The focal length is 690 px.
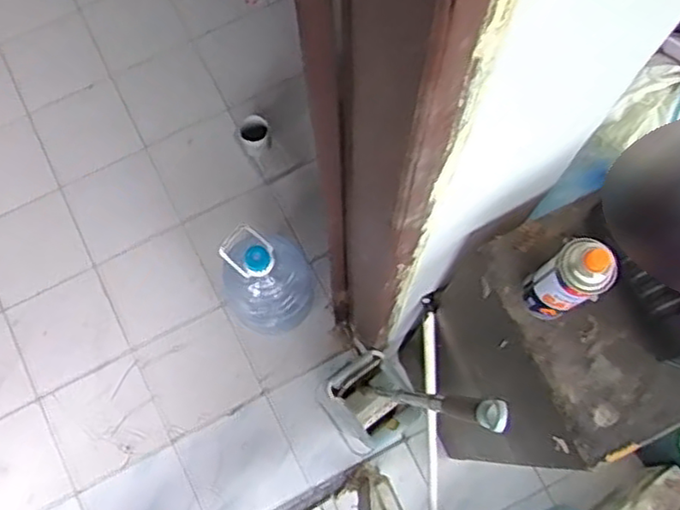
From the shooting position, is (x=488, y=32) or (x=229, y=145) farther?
(x=229, y=145)

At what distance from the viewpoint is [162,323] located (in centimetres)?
208.6

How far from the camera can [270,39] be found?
2.37 meters

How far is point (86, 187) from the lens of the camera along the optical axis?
87.40 inches

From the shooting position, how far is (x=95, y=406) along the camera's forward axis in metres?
2.02

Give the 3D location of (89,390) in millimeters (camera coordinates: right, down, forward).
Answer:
(-743, 403, 2037)

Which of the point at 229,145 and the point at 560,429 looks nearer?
the point at 560,429

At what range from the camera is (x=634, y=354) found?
37.56 inches

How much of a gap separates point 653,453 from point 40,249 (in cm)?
201.7

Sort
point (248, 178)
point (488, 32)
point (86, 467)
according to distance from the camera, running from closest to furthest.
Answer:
point (488, 32)
point (86, 467)
point (248, 178)

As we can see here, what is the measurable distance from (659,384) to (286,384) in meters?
1.26

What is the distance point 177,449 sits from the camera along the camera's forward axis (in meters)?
2.02

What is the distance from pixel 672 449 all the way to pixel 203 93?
72.08 inches

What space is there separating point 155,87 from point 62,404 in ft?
3.49

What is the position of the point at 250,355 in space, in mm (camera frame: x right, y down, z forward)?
(-268, 301, 2052)

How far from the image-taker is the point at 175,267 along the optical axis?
214.9 centimetres

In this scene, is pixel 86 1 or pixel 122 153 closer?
pixel 122 153

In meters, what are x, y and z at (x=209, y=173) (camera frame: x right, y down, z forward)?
(-0.419, -0.262, 2.203)

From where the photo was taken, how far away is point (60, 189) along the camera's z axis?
87.89 inches

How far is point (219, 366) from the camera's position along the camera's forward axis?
2060mm

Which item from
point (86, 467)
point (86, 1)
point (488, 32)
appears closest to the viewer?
point (488, 32)

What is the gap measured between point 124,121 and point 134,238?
16.19 inches

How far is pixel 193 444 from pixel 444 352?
3.061 ft
